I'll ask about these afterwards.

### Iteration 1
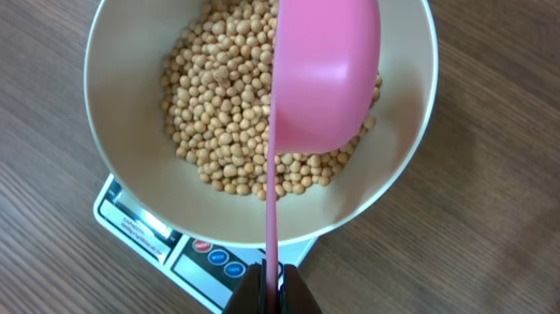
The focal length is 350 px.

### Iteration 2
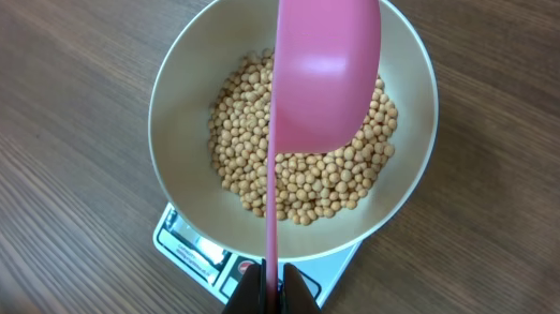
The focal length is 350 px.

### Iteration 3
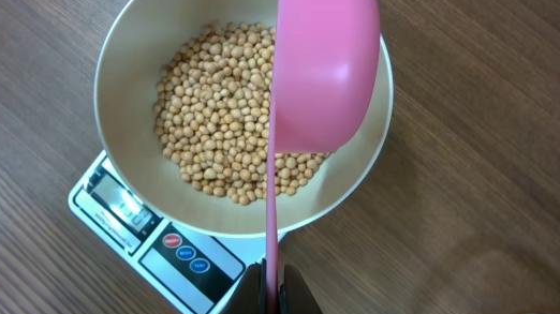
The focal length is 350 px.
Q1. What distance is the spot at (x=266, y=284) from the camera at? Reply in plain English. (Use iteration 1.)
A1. Maybe 0.079 m.


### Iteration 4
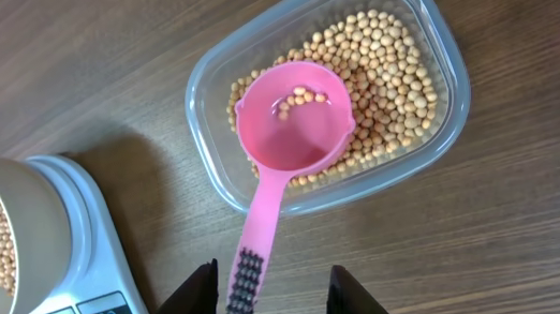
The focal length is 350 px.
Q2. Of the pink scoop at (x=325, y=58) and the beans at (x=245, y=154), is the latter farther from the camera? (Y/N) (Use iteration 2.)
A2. Y.

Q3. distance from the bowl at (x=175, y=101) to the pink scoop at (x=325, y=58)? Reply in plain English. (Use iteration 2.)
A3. Approximately 0.152 m.

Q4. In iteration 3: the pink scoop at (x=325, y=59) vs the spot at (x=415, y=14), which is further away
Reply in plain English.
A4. The spot at (x=415, y=14).

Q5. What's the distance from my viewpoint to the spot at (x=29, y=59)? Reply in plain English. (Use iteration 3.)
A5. About 0.301 m from the camera.

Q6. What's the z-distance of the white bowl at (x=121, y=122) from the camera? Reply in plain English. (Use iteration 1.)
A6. 0.187 m from the camera.

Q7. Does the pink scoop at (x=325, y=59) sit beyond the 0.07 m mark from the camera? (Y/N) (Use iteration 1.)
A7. Y.

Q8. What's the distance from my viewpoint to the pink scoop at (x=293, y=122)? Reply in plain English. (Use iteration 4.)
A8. Roughly 0.245 m from the viewpoint.

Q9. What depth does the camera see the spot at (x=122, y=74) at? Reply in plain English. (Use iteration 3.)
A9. About 0.212 m.

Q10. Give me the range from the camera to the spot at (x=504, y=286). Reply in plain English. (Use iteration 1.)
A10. It's 0.237 m away.

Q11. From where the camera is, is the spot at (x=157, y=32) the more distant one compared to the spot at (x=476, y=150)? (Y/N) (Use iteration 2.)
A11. Y.

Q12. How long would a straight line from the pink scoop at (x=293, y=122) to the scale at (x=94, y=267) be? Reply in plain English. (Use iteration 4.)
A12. The distance is about 0.248 m.

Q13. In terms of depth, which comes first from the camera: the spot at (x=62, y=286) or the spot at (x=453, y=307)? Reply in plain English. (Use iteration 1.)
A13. The spot at (x=453, y=307) is nearer.

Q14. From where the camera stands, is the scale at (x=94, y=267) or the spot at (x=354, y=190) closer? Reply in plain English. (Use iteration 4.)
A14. The spot at (x=354, y=190) is in front.

